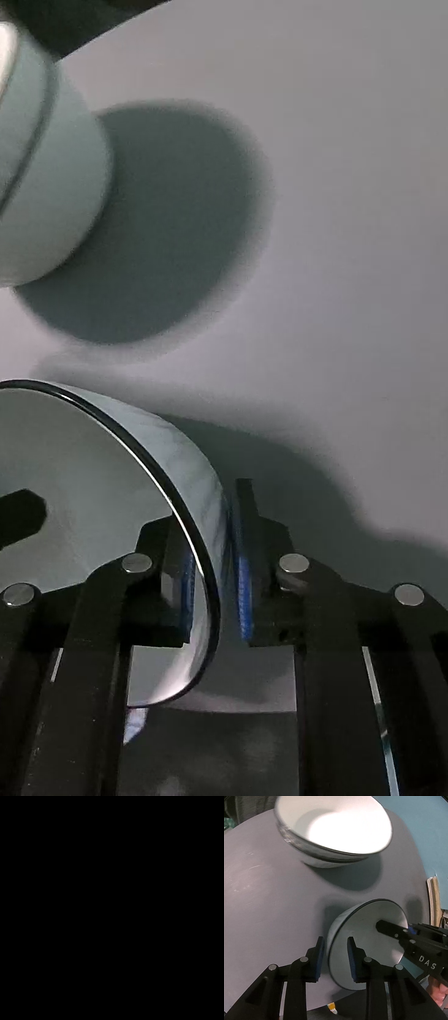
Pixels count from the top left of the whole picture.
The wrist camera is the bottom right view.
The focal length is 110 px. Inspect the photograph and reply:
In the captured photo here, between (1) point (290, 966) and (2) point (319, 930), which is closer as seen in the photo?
(1) point (290, 966)

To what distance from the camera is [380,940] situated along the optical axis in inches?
5.71

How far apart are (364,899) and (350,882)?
0.113ft

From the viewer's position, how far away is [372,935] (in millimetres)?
146

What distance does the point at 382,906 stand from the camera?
0.132 metres

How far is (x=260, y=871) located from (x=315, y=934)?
11.5 centimetres

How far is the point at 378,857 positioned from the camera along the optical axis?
6.34 inches

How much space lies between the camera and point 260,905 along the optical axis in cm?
11.1

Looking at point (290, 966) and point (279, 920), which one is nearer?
point (290, 966)

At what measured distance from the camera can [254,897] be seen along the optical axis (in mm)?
107

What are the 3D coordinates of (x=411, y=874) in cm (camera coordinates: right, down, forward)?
(17.5, -8.0, 19.5)

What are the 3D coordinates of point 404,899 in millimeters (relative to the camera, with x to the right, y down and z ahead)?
(143, -19, 188)

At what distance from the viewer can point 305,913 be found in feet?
0.427

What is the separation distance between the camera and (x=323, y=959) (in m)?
0.140

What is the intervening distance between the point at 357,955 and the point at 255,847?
18.4 cm

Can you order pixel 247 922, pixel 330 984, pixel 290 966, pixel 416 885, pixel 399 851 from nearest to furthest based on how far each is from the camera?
pixel 290 966 < pixel 247 922 < pixel 330 984 < pixel 399 851 < pixel 416 885

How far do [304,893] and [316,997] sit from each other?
17.8 centimetres

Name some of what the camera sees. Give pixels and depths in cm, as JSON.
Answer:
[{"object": "round grey table", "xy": [266, 899], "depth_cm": 11.3}]
